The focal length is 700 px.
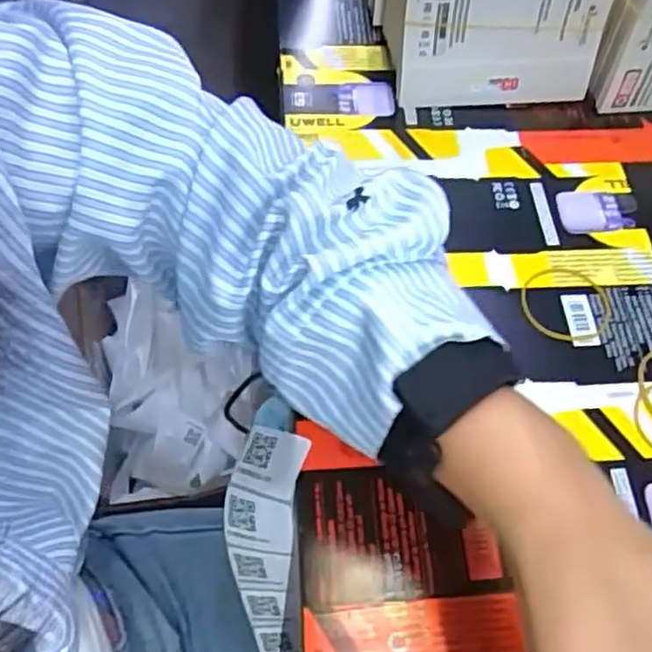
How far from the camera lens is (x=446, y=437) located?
227 mm

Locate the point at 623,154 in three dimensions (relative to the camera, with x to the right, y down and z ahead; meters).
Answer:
(0.185, -0.107, 0.426)

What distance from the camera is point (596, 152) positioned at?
0.43 metres

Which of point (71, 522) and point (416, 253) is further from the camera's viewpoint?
point (71, 522)

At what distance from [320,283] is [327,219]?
2.3cm

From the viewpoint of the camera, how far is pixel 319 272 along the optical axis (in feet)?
0.77

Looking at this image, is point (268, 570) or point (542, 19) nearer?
point (268, 570)

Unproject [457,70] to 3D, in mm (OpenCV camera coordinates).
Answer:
(81, -159, 426)

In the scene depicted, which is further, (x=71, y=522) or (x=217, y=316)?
(x=71, y=522)

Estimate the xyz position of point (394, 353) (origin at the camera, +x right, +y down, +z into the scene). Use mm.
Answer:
(22, 9, 226)

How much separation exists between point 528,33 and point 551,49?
20mm

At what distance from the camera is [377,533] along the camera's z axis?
0.31 m

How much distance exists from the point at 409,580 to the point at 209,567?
0.21 metres

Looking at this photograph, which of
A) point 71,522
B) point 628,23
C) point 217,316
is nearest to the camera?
point 217,316

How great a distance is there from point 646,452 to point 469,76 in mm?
245

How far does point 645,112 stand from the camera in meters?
0.44

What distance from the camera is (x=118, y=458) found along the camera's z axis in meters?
0.85

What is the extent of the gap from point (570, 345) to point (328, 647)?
0.613 ft

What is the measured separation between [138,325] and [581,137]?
1.988ft

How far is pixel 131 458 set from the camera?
84.5cm

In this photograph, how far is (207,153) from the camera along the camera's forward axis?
0.801ft

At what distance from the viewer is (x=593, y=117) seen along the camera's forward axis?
0.44m

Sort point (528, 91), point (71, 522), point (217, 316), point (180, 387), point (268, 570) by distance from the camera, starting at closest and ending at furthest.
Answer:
1. point (217, 316)
2. point (71, 522)
3. point (268, 570)
4. point (528, 91)
5. point (180, 387)
